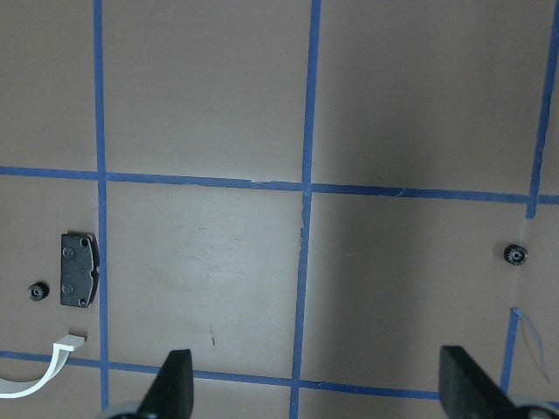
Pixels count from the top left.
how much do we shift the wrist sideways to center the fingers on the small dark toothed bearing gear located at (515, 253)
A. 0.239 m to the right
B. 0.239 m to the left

A. 0.239 m to the right

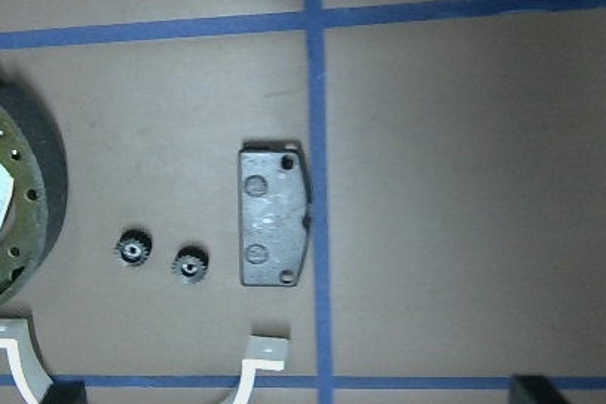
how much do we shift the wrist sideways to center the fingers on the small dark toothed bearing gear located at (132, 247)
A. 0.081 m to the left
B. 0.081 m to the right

A. 0.081 m to the left

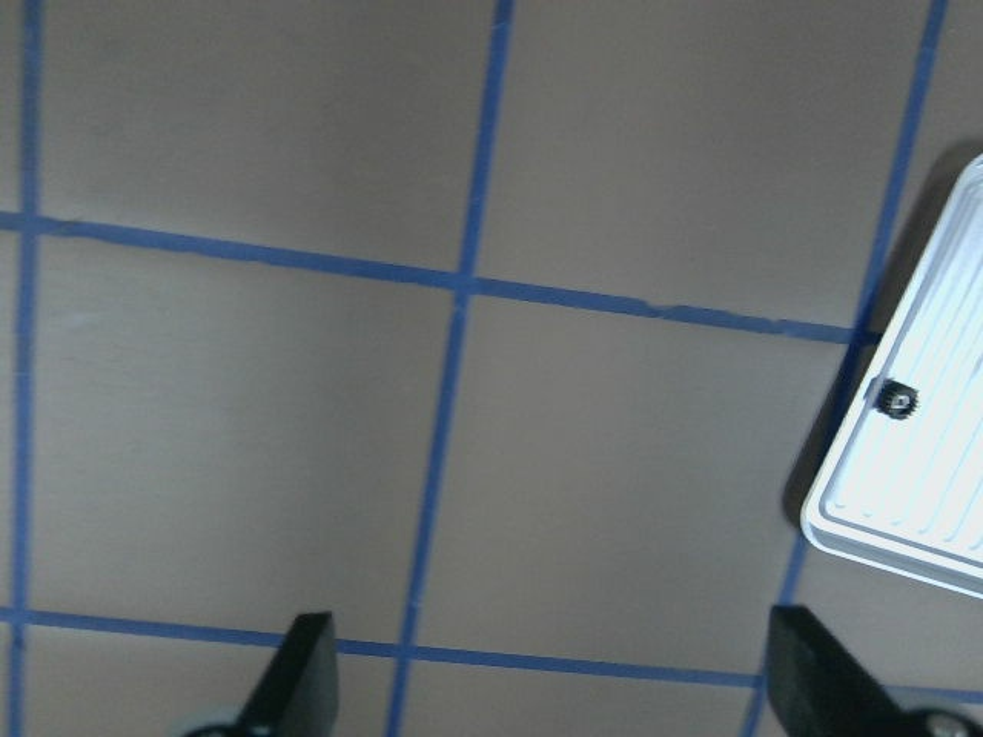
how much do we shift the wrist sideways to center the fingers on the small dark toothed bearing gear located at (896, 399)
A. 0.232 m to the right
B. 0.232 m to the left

A. 0.232 m to the right

